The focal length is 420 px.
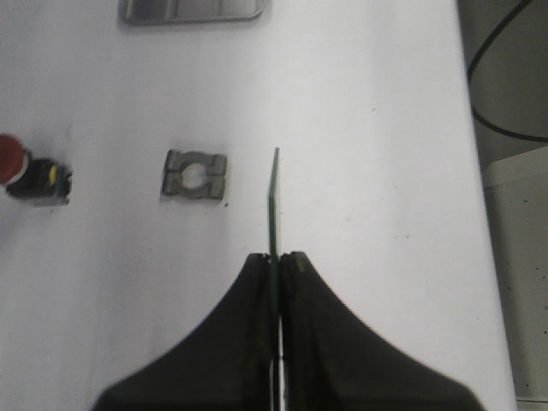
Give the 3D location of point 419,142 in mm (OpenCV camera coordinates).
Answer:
(124, -37, 359)

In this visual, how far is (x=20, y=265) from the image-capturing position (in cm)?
35.5

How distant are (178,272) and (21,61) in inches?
10.56

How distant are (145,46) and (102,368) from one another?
0.29 metres

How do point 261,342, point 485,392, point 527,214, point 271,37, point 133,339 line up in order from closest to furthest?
point 261,342 < point 485,392 < point 133,339 < point 271,37 < point 527,214

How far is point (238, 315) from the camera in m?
0.09

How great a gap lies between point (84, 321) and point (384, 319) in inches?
9.29

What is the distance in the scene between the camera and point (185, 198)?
0.36m

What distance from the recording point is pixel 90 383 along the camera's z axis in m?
0.33

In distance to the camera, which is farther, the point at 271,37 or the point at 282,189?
the point at 271,37

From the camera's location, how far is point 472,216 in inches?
13.29

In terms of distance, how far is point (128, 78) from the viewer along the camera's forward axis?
401 mm

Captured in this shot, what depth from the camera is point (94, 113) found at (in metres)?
0.39

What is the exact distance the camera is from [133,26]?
0.42 metres

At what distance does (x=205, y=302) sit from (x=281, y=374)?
0.799 feet

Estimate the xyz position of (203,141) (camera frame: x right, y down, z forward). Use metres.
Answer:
(-0.064, -0.040, 0.376)

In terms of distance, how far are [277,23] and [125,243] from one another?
24.7 cm

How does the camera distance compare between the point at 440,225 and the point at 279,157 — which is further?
the point at 279,157

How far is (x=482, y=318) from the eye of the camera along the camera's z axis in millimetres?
315

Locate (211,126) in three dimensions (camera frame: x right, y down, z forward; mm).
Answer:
(-58, -54, 379)

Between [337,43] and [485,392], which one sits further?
[337,43]

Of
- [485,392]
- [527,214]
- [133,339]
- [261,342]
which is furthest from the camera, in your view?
[527,214]

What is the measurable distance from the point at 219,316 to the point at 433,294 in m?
0.28
